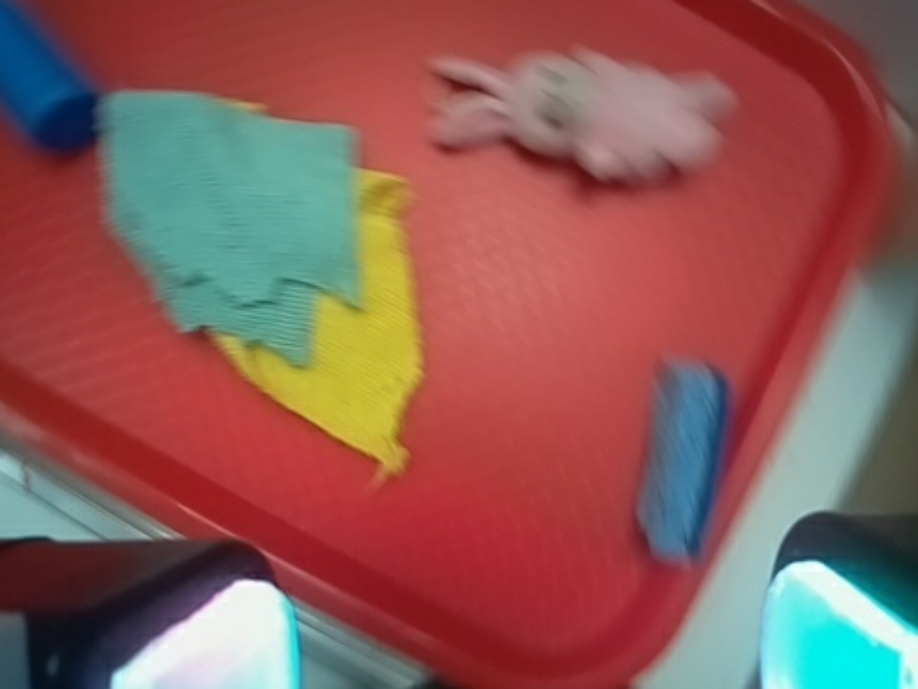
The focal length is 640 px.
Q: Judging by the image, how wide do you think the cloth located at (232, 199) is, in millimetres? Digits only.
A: 108
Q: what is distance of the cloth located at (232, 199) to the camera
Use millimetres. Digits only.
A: 275
